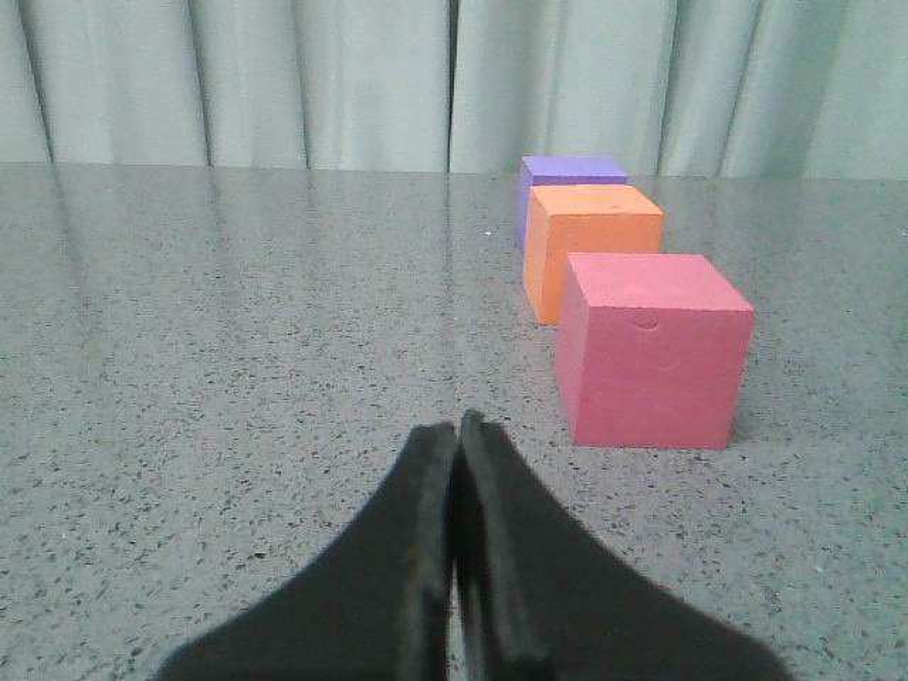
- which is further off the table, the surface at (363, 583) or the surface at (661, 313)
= surface at (363, 583)
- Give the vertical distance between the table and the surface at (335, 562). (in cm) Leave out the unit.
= 10.2
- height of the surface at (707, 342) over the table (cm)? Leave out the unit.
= 4.7
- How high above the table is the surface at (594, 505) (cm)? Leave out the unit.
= 0.0
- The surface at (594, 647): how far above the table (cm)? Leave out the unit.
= 10.6
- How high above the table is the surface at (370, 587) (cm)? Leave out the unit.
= 10.3
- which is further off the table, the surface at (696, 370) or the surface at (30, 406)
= surface at (696, 370)
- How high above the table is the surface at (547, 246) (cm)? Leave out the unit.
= 4.4
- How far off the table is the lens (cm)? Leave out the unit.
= 15.7
